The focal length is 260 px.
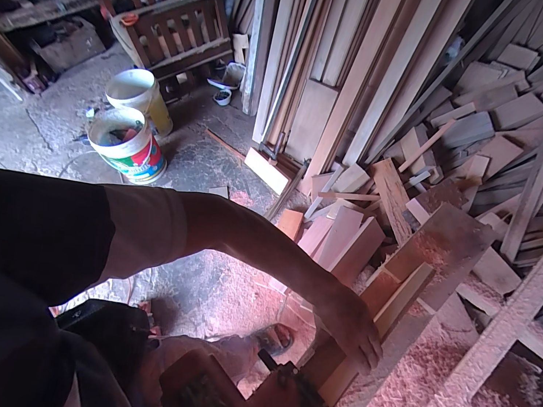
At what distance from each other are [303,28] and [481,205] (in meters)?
1.181

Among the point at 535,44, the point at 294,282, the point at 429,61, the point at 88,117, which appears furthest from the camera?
the point at 88,117

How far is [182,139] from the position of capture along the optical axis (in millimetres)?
1772

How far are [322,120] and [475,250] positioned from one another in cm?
95.5

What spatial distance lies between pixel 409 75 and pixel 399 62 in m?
0.092

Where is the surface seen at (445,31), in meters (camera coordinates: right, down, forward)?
(0.737, -0.731, 1.099)

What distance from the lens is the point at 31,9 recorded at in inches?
70.90

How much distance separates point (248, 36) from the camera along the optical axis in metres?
1.774

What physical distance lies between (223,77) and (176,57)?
43.4 centimetres

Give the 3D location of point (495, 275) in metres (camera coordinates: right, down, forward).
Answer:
(0.881, 0.285, 1.030)

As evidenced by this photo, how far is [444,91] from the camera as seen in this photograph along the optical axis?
4.467 feet

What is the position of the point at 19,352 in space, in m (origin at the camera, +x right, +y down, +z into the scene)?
(-0.183, 0.108, 0.188)

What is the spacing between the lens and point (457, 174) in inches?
50.46

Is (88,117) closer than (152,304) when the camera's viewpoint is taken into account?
No

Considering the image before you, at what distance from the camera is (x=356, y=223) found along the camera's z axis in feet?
3.706

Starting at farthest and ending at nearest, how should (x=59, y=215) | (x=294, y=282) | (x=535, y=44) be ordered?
(x=535, y=44) → (x=294, y=282) → (x=59, y=215)

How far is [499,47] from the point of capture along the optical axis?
1430mm

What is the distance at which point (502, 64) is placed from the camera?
1384 mm

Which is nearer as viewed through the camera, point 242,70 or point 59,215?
point 59,215

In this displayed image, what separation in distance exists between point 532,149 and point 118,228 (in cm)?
163.1

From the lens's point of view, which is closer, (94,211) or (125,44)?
(94,211)

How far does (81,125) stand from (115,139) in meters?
0.612

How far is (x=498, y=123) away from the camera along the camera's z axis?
1.253 meters
